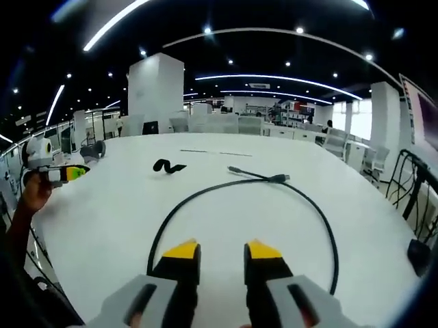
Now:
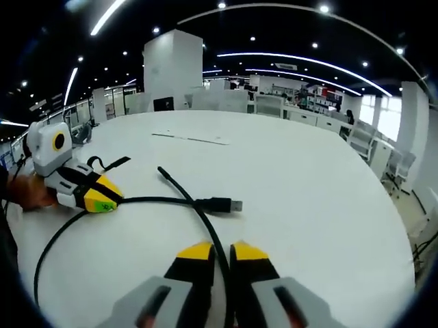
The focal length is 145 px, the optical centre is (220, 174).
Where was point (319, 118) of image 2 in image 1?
[296, 132]
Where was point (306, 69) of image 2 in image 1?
[278, 86]
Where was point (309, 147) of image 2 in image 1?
[299, 153]
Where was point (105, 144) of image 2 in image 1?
[133, 158]
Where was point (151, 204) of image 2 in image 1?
[242, 184]
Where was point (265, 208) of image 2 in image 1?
[296, 179]
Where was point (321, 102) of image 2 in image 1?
[293, 116]
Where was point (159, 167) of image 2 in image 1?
[229, 167]
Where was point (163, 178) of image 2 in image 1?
[233, 173]
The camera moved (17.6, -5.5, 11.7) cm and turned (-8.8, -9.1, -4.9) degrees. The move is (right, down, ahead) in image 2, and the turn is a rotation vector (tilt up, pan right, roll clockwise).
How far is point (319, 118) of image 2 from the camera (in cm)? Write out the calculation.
Same point in image 1: (296, 132)
Lens distortion: too large to triangulate
Depth ≈ 158.8 cm
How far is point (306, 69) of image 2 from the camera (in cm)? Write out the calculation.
Same point in image 1: (278, 86)
Lens distortion: too large to triangulate
Depth ≈ 390.6 cm
